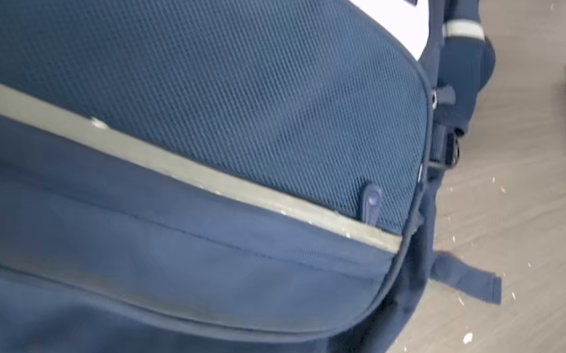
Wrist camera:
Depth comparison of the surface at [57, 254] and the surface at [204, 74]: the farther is the surface at [204, 74].
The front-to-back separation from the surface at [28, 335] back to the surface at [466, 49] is 161 mm.
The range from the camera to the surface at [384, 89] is 250 mm.
